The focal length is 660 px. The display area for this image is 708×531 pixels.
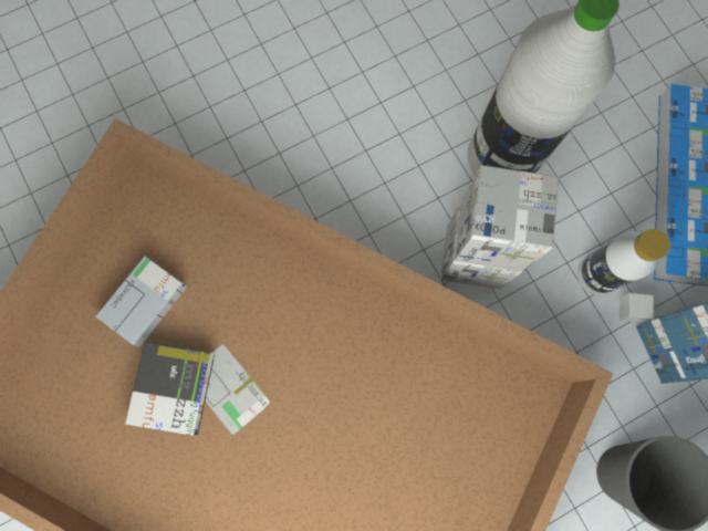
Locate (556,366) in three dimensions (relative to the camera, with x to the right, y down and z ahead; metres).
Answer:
(0.220, 0.110, 0.719)

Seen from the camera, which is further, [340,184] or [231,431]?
[340,184]

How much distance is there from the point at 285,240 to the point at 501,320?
0.869 feet

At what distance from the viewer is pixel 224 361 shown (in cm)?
74.9

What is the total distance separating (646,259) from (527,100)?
198 millimetres

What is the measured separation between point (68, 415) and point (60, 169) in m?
0.29

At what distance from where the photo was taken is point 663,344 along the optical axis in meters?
0.72

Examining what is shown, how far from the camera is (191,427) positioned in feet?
2.31

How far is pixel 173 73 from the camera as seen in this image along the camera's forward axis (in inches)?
32.64

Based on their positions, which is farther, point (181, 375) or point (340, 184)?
point (340, 184)

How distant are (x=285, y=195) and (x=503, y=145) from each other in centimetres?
26.3

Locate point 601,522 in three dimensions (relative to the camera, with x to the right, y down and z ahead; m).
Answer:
(0.269, 0.280, 0.723)

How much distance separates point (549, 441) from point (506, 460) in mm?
51

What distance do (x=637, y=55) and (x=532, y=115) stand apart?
33.1 cm

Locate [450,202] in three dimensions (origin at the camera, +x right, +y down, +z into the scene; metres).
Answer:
(0.117, -0.075, 0.799)

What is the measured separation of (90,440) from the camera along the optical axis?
2.386 ft

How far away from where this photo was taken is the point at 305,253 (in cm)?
77.9

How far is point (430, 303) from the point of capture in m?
0.74

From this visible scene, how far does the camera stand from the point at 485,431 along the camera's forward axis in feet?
2.42

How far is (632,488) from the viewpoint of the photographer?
0.73m
